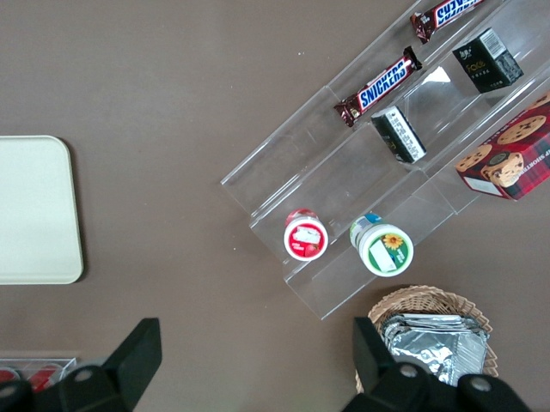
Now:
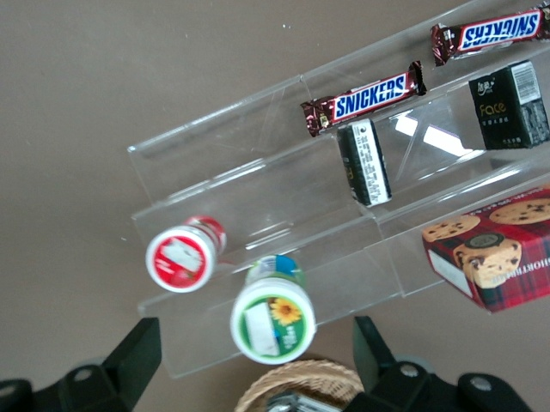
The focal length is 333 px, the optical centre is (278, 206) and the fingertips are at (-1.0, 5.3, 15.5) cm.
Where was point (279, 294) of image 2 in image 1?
[386, 232]
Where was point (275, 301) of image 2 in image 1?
[385, 237]
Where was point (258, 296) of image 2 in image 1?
[374, 237]
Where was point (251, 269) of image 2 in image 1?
[351, 230]
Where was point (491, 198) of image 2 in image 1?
[492, 127]
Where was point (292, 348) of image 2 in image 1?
[403, 262]
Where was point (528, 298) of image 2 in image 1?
[536, 183]
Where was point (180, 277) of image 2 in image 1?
[310, 250]
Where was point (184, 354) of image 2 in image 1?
[324, 302]
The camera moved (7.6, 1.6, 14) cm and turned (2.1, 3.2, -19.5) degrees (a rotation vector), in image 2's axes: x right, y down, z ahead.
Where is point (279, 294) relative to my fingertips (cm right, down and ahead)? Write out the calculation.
In image 1: (386, 232)
Lens distortion: small
With the camera's turn undone = (386, 232) rotated by (-2.1, -3.2, 19.5) degrees = (350, 275)
Disparity in x = 350 - 279 = 71 px
Pixels from centre = 350 - 278 = 72 px
Depth = (focal length · move right - pixels from centre · move ahead) / disparity = (333 · 7.6 - 72 · 14) / 71 = (2530.8 - 1008) / 71 = 1522.8 / 71 = 21.4 cm
Right of the camera = (x - centre x) · depth / focal length = (279 - 278) · 21.4 / 333 = 0.1 cm
Down from the camera = (y - centre y) · depth / focal length = (294 - 206) · 21.4 / 333 = 5.7 cm
Offset = (right, down, depth) - fingertips = (0.1, 5.7, 21.4) - (-1.0, 5.3, 15.5) = (1.1, 0.4, 5.9) cm
Between the fingers? no
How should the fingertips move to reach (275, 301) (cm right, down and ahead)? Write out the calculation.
In image 1: (385, 237)
Lens distortion: small
With the camera's turn undone = (385, 237) rotated by (-2.1, -3.2, 19.5) degrees = (347, 279)
Disparity in x = 347 - 275 = 72 px
Pixels from centre = 347 - 278 = 69 px
Depth = (focal length · move right - pixels from centre · move ahead) / disparity = (333 · 7.6 - 69 · 14) / 72 = (2530.8 - 966) / 72 = 1564.8 / 72 = 21.7 cm
Right of the camera = (x - centre x) · depth / focal length = (275 - 278) · 21.7 / 333 = -0.2 cm
Down from the camera = (y - centre y) · depth / focal length = (301 - 206) · 21.7 / 333 = 6.2 cm
Offset = (right, down, depth) - fingertips = (-0.2, 6.2, 21.7) - (-1.0, 5.3, 15.5) = (0.8, 0.9, 6.2) cm
Between the fingers? no
